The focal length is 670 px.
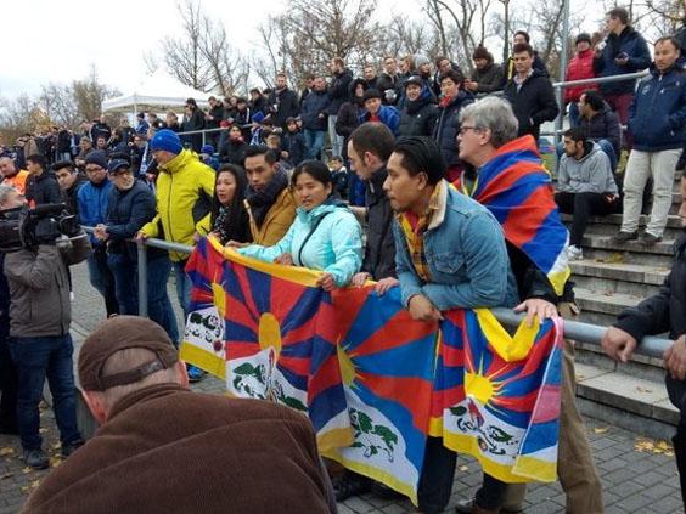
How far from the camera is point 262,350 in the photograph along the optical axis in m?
4.11

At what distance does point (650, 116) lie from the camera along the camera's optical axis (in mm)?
6674

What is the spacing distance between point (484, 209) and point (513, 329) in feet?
1.81

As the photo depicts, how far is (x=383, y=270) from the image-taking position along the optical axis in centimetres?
379

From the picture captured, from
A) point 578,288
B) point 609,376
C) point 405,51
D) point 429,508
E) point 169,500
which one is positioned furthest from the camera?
point 405,51

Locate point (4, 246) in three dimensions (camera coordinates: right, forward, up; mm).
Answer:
(-2370, 4725, 77)

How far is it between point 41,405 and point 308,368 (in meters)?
4.05

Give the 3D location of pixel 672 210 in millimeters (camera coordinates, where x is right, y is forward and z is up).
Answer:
(3584, 7278, 504)

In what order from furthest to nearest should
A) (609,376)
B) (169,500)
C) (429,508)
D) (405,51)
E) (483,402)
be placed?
(405,51)
(609,376)
(429,508)
(483,402)
(169,500)

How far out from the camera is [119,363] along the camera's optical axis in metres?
1.69

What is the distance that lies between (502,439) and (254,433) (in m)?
1.70

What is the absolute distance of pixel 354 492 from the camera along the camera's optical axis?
13.1 ft

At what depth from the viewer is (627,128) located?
8.05 meters

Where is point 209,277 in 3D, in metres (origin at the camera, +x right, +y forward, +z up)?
(-0.94, 4.74, -0.15)

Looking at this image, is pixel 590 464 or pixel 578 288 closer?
pixel 590 464

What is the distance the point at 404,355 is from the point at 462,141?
3.69ft

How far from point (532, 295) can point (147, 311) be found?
3833 millimetres

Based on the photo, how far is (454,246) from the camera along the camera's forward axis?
3008mm

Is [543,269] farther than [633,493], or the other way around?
[633,493]

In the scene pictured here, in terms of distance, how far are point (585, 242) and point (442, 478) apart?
14.9 feet

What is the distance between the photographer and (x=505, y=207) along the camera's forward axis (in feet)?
10.6

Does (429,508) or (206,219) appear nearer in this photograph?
(429,508)

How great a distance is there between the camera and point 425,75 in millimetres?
12180
